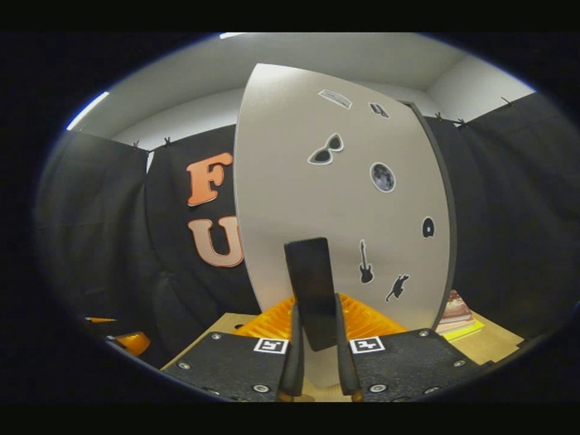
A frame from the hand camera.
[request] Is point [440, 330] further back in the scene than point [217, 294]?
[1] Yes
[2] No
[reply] 2
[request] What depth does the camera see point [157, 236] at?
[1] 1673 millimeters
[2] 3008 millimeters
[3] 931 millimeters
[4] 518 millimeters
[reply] 3
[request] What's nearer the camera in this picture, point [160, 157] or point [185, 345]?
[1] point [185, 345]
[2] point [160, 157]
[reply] 1
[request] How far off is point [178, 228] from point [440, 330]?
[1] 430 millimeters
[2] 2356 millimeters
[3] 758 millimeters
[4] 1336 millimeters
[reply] 4
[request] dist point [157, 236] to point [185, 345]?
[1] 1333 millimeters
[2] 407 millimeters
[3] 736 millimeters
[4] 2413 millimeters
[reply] 3
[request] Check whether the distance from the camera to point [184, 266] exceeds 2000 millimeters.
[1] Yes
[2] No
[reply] 2
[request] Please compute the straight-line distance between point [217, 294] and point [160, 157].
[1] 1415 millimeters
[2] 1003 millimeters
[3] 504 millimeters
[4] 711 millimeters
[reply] 2
